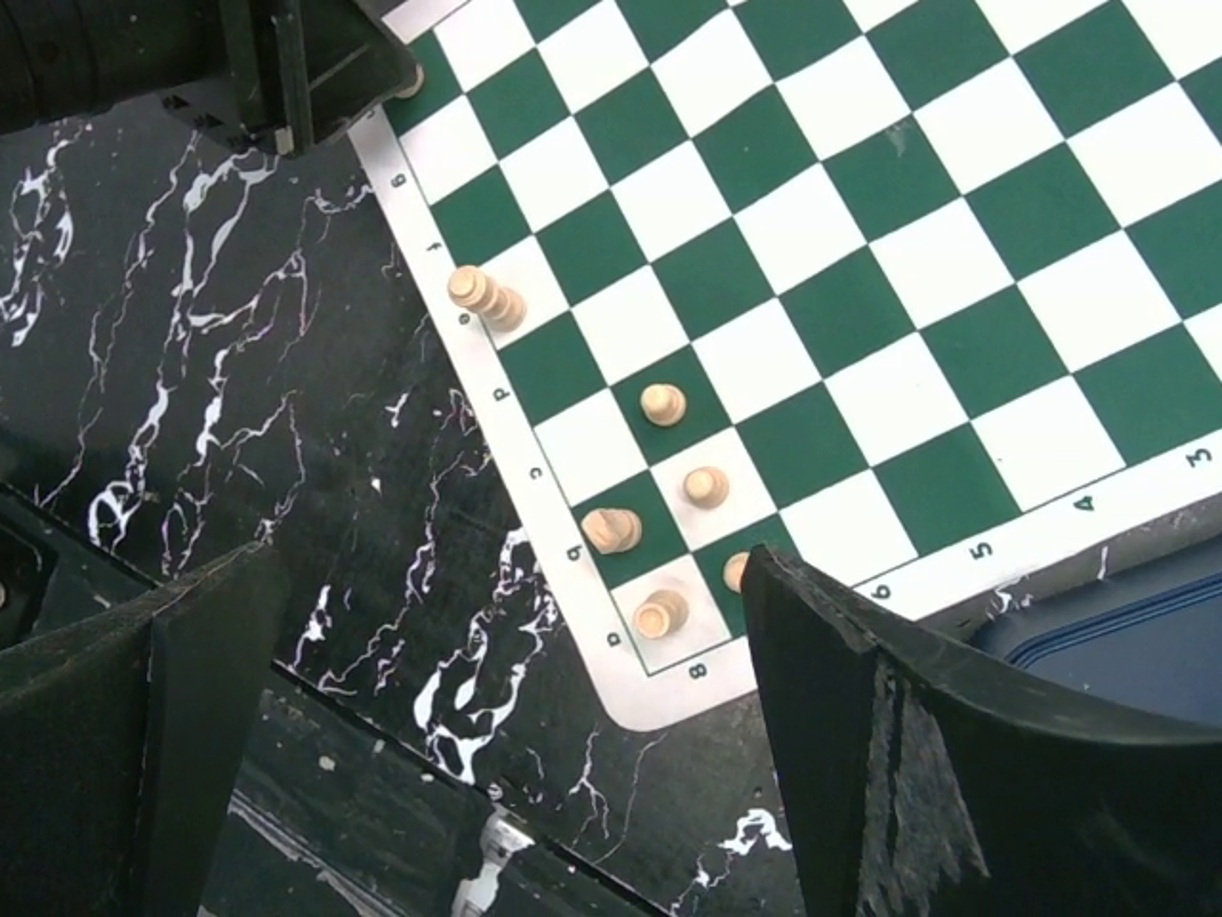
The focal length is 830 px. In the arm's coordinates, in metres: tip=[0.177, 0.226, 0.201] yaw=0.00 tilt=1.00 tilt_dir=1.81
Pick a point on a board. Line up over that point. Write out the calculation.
Board: at (957, 228)
Spot straight below the gripper: (693, 547)
Gap right in the picture: about 0.100 m
Gap up in the picture: about 0.114 m
Picture right, in the arm's axes = (cos(yaw), sin(yaw)) = (cos(0.00), sin(0.00)) = (1.000, 0.000)
Picture up, in the arm's axes = (-sin(yaw), cos(yaw)) = (0.000, 1.000)
Move = gap right * picture right + gap up * picture up = 0.100 * (1.000, 0.000) + 0.114 * (0.000, 1.000) = (0.100, 0.114) m
New position = tip + move = (0.177, 0.226) + (0.100, 0.114) = (0.277, 0.340) m
Distance to move = sqrt(0.100^2 + 0.114^2) = 0.152 m
Lined up before moving (within 0.02 m)? 0.152 >= 0.02, so no
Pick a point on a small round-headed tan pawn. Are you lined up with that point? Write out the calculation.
Small round-headed tan pawn: at (659, 616)
Spot straight below the gripper: (693, 547)
Gap right in the picture: about -0.010 m
Gap up in the picture: about -0.025 m
Picture right, in the arm's axes = (cos(yaw), sin(yaw)) = (cos(0.00), sin(0.00)) = (1.000, 0.000)
Picture up, in the arm's axes = (-sin(yaw), cos(yaw)) = (0.000, 1.000)
Move = gap right * picture right + gap up * picture up = -0.010 * (1.000, 0.000) + (-0.025) * (0.000, 1.000) = (-0.010, -0.025) m
New position = tip + move = (0.177, 0.226) + (-0.010, -0.025) = (0.167, 0.201) m
Distance to move = sqrt((-0.010)^2 + (-0.025)^2) = 0.027 m
Lined up (within 0.02 m)? 0.027 >= 0.02, so no
